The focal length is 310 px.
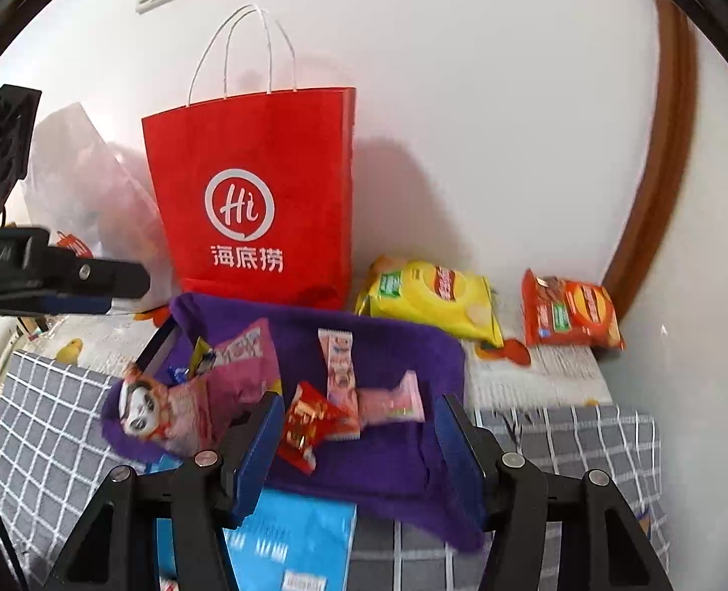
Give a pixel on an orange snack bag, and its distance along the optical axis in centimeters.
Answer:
(570,312), 38.2 centimeters

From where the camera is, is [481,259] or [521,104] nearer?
[521,104]

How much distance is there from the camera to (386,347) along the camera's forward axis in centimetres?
34.5

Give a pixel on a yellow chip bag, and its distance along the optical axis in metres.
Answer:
(429,299), 0.377 metres

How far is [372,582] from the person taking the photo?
0.161 metres

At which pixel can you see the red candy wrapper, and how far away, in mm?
(309, 425), 243 mm

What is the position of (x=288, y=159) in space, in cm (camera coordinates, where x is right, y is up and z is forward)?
(-6.9, 12.8, 26.4)

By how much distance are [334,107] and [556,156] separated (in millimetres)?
331

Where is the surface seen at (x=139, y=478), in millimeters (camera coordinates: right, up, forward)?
(-64, -50, 59)

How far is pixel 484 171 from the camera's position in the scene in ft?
1.269

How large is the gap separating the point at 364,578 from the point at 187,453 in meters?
0.174

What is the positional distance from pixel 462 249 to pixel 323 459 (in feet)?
1.165

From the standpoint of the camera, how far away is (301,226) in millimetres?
308

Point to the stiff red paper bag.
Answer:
(258, 199)

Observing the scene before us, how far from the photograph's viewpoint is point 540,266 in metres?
0.457

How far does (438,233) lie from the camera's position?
44.6 cm

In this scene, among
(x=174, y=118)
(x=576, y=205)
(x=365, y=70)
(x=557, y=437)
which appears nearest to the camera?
(x=174, y=118)

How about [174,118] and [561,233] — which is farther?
[561,233]

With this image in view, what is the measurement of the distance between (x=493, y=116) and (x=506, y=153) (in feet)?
0.184

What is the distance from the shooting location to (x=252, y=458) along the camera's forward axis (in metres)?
0.076

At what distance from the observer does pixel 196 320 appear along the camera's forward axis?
35.4cm
